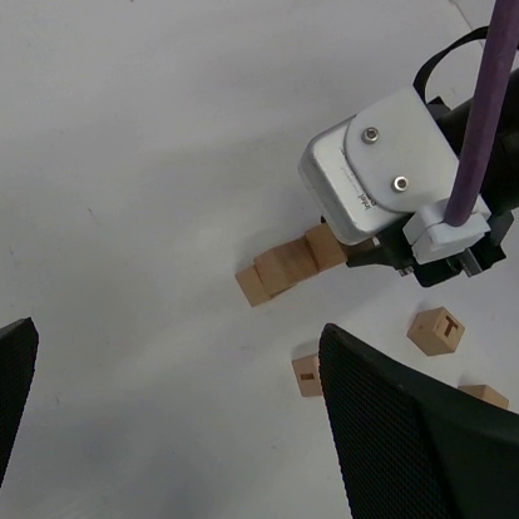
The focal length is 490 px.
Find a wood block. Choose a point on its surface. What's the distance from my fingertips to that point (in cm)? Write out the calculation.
Where the fingertips would meet: at (174, 331), depth ≈ 14.9 cm
Wood block: at (436, 331), depth ≈ 42.1 cm
Ahead = object depth - fingertip depth = 42.1 - 14.9 = 27.2 cm
Right of the fingertips ≈ 21.6 cm
Down from the fingertips ≈ 3.3 cm
Total distance = √(ahead² + right² + down²) = √(27.2² + 21.6² + 3.3²) = 34.9 cm
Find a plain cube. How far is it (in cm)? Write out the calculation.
Position in the image: (250, 281)
Opposite edges: (243, 270), (261, 303)
Apparent span = √((261 - 243)² + (303 - 270)²) = 38 px
Actual span ≈ 2.9 cm
Depth = focal length · actual span / apparent span = 490 · 2.9 / 38 = 37.4 cm
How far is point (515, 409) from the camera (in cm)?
47.1
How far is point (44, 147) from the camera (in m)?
0.363
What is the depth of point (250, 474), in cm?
35.6
